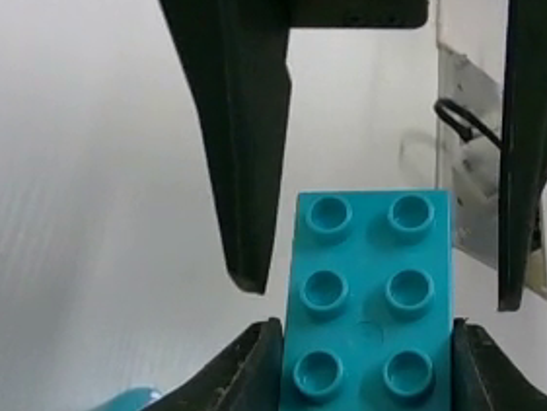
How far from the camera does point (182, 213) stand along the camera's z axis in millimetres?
429

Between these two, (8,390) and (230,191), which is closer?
(230,191)

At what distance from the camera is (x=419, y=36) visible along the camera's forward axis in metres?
0.652

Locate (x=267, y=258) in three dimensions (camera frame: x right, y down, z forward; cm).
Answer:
(-0.1, 1.3, 18.3)

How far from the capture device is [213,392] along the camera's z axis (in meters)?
0.107

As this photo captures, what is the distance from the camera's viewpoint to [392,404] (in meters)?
0.133

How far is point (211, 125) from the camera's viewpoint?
166mm

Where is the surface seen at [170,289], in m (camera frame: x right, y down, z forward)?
(-0.052, 0.044, 0.405)

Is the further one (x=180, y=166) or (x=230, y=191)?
(x=180, y=166)

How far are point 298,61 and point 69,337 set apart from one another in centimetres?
26.5

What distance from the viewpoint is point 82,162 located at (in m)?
0.408

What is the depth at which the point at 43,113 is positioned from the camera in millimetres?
406

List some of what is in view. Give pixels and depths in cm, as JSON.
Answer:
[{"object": "cyan lego brick", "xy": [364, 353], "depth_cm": 14.0}]

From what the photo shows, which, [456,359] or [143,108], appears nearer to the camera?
[456,359]

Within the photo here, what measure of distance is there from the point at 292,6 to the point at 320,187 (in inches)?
11.97

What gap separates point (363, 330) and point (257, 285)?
42 mm

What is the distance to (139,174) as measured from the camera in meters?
0.424

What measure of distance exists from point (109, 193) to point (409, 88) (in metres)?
0.293
